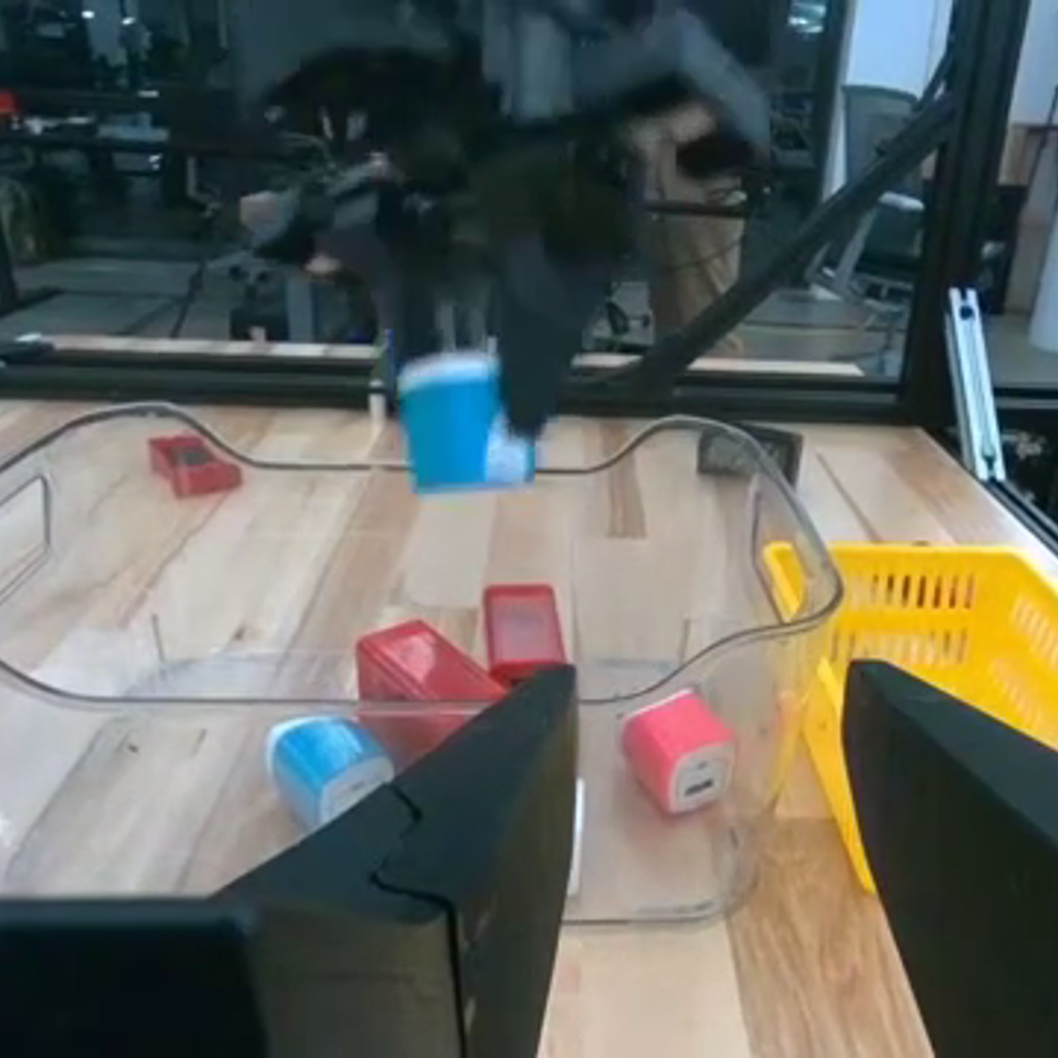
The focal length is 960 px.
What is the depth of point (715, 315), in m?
0.723
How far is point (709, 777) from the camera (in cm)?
26.6
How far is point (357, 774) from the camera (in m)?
0.250
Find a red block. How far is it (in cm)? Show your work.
Position in the image: (521, 603)
Opposite edges: (487, 637), (560, 626)
Size in pixels = √((560 − 487)² + (637 − 626)²) = 74 px
Real size ≈ 2.7 cm
Distance from the camera = focal length × real size ÷ size in pixels = 960 × 2.7 ÷ 74 = 35.0 cm
